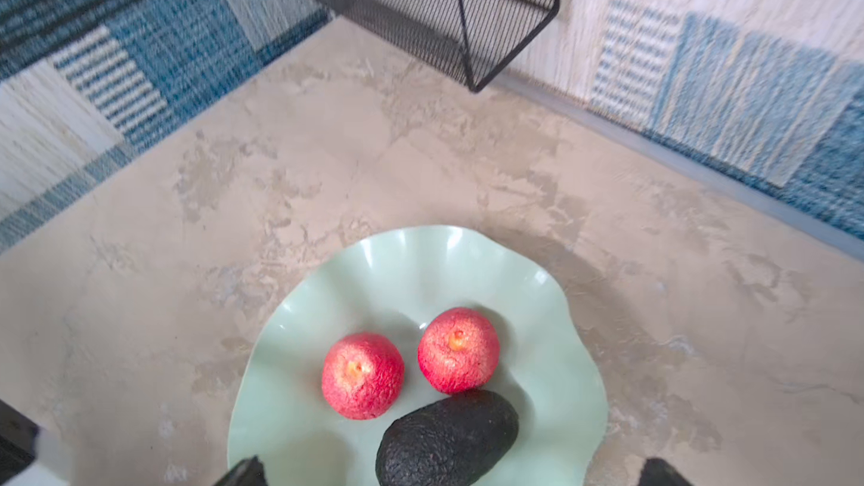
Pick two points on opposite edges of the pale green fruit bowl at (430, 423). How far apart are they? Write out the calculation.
Actual size ≈ 22.8 cm
Opposite edges: (231, 423), (606, 423)
Size in the image = 606 - 231 = 375 px
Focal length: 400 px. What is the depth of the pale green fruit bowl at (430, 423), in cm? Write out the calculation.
Distance from the camera = focal length · actual size / size in the image = 400 · 22.8 / 375 = 24.3 cm
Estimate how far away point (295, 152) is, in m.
0.47
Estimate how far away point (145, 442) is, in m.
0.32
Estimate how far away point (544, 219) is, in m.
0.37
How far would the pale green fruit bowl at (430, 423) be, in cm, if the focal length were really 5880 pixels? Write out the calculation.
Distance from the camera = focal length · actual size / size in the image = 5880 · 22.8 / 375 = 357.5 cm
